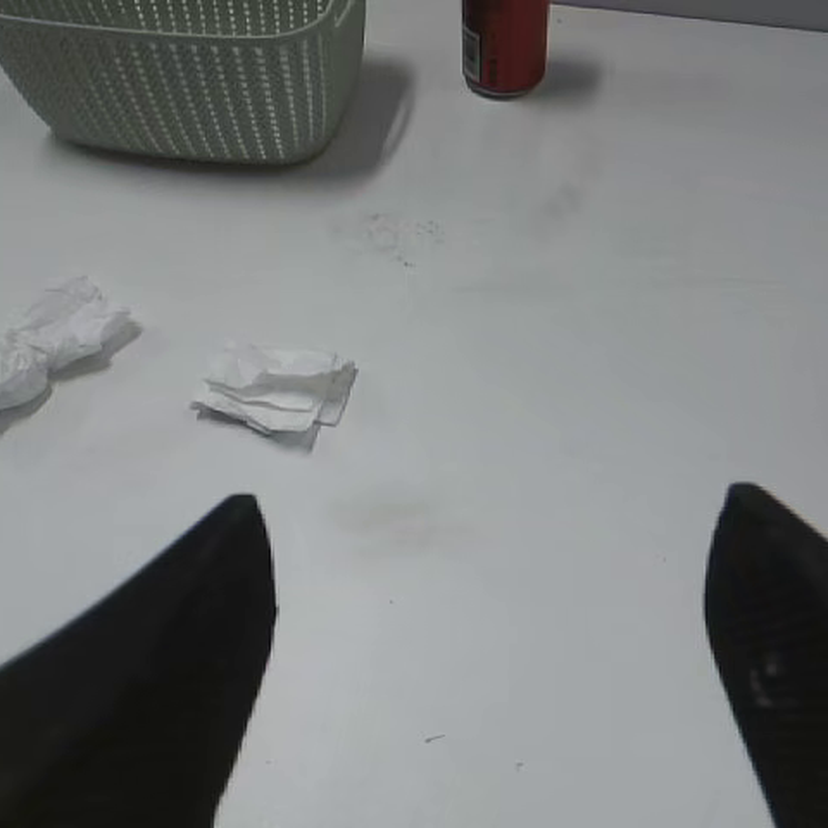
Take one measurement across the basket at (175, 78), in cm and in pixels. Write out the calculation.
Real span: about 15.7 cm
Opposite edges: (12, 82), (356, 82)
Span in pixels = 356 - 12 = 344 px
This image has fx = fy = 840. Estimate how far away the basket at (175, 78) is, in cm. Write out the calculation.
Depth = focal length * real span / span in pixels = 840 * 15.7 / 344 = 38.3 cm
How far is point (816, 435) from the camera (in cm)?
32.2
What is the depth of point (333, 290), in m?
0.367
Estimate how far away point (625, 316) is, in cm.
35.6
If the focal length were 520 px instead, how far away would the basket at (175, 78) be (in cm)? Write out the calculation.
Depth = focal length * real span / span in pixels = 520 * 15.7 / 344 = 23.7 cm
